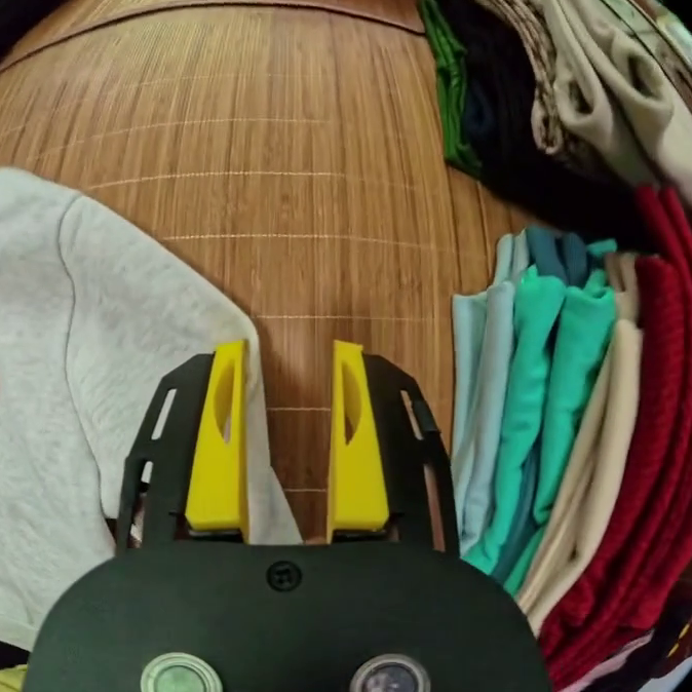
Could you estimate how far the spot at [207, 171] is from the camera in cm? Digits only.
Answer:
19.6
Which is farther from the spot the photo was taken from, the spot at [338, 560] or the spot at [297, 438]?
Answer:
spot at [297, 438]
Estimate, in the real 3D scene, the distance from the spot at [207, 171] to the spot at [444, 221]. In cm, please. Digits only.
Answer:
21.5
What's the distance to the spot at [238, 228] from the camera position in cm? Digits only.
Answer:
20.5
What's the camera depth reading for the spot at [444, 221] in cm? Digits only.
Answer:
25.5
